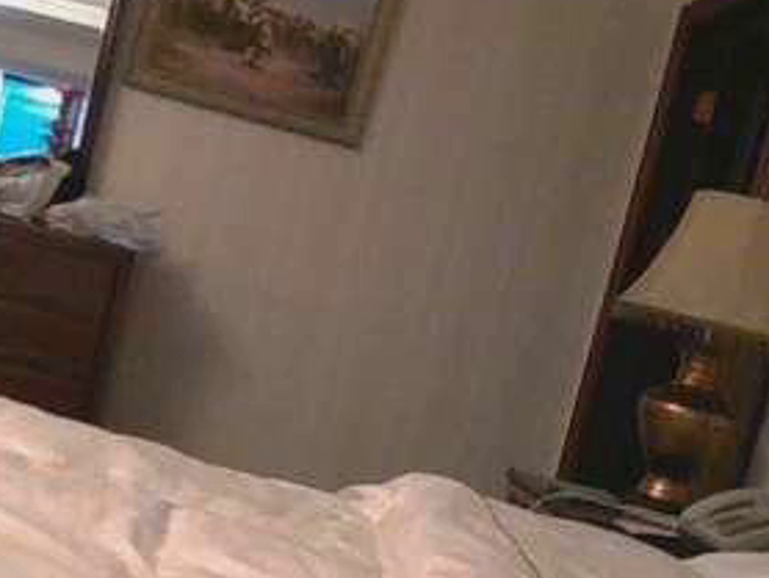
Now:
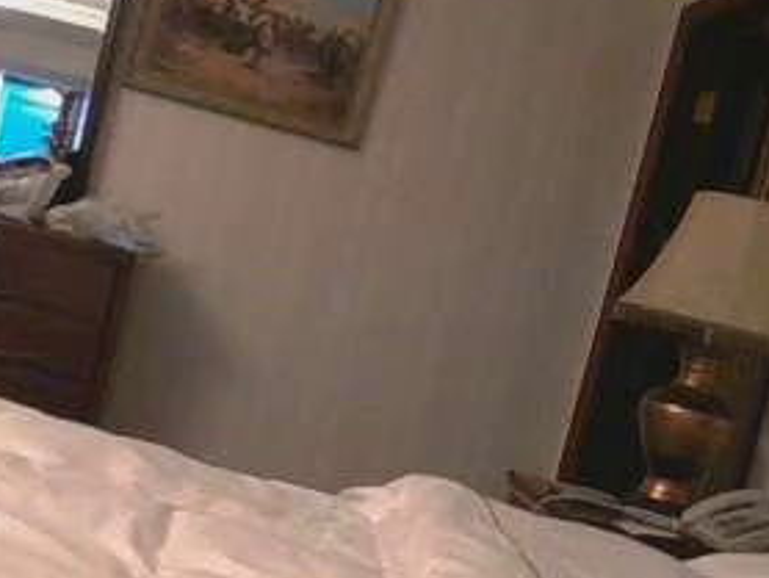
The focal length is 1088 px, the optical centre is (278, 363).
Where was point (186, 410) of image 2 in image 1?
[185, 408]
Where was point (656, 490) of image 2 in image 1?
[656, 489]
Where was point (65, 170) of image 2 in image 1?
[64, 168]
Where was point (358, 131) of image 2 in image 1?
[357, 129]
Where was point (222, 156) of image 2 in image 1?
[222, 154]
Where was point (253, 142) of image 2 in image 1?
[252, 140]
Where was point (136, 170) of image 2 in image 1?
[136, 168]
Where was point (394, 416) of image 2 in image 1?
[393, 414]
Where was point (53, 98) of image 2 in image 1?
[53, 96]
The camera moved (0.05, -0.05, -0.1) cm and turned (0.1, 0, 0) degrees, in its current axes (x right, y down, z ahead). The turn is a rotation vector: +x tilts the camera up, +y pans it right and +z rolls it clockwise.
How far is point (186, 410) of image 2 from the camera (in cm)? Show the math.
In image 1: (185, 408)
Lens distortion: small
Corrected for the turn = (185, 408) rotated by (-0.1, 0, 0) degrees = (185, 410)
Disparity in x = 185 - 186 = -1 px, too small to triangulate
Depth by eye ≈ 374.6 cm
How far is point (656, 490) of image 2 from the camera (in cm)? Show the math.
In image 1: (656, 489)
Lens distortion: small
Corrected for the turn = (656, 489) rotated by (-0.1, 0, 0) degrees = (656, 491)
Disparity in y = 491 - 490 = 1 px, too small to triangulate
Depth by eye ≈ 249.7 cm
